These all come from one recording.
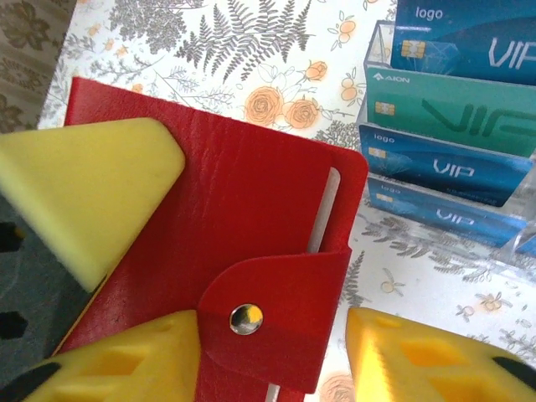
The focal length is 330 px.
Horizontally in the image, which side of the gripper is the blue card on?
right
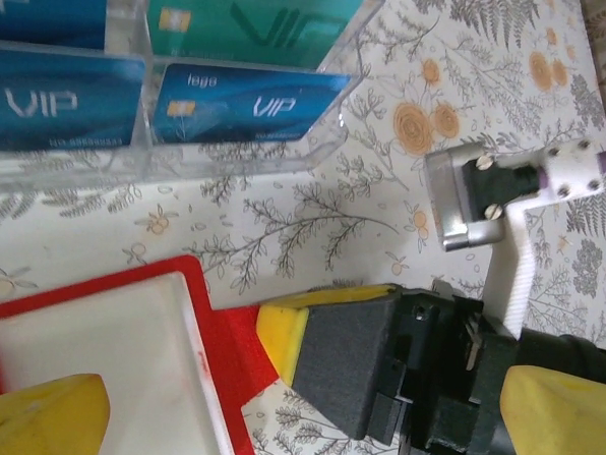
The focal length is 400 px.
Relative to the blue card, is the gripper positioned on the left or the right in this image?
right
